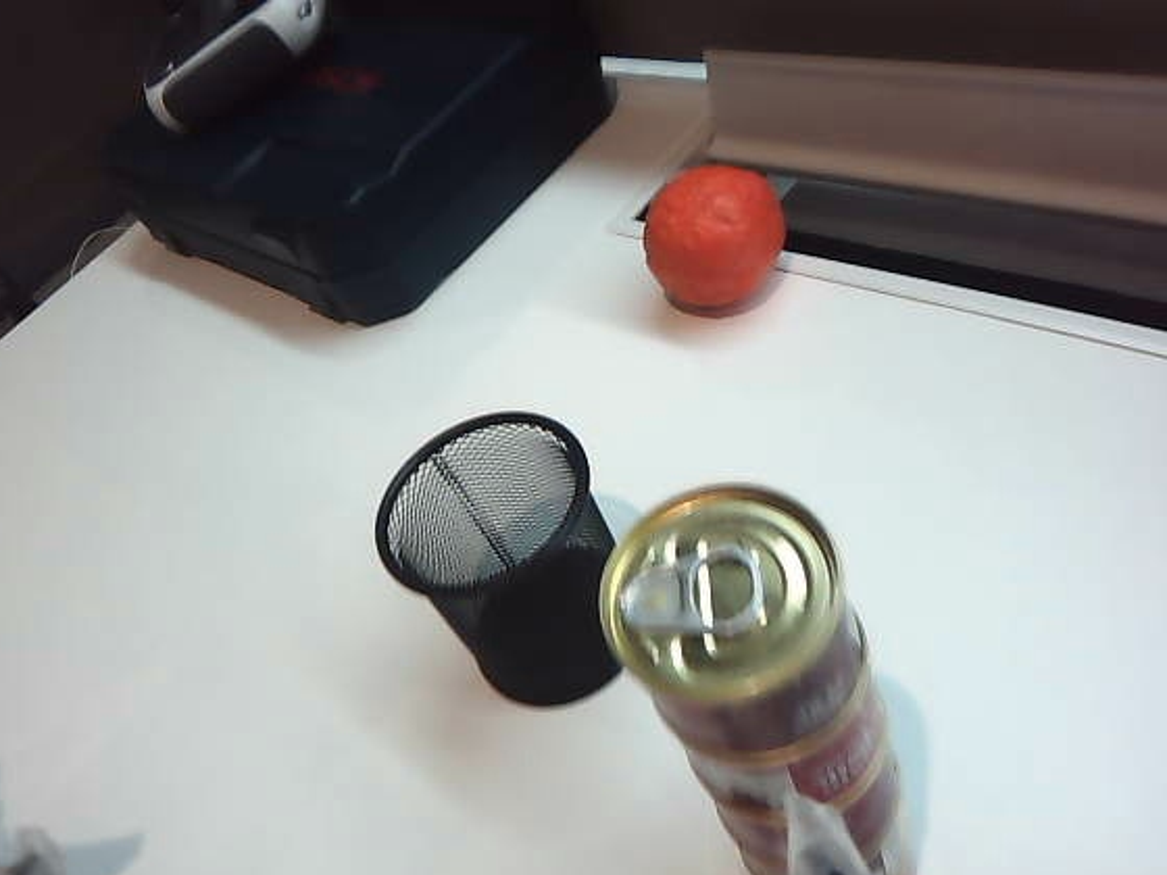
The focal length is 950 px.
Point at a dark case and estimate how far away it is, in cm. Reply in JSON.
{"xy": [355, 148], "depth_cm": 62.6}
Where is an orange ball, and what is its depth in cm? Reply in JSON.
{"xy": [715, 238], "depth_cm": 48.6}
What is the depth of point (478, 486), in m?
0.42
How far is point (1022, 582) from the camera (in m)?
0.37
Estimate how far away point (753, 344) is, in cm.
50.9
